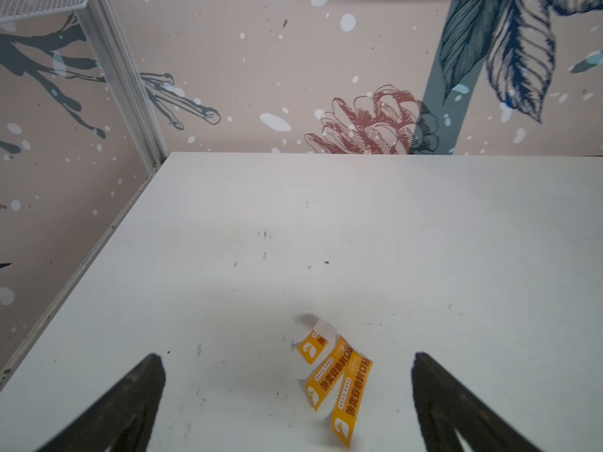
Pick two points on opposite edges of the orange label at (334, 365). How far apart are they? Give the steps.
True size: about 6.1 cm
Edges: (310, 398), (349, 345)
Size in pixels = sqrt((349 - 310)^2 + (398 - 345)^2) = 66 px
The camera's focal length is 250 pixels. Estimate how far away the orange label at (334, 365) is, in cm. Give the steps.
Distance = focal length * true size / size in pixels = 250 * 6.1 / 66 = 23.1 cm
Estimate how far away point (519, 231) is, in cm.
35.9
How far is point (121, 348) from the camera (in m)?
0.270
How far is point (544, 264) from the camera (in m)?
0.322
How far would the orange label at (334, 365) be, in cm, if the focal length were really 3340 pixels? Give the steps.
Distance = focal length * true size / size in pixels = 3340 * 6.1 / 66 = 308.7 cm
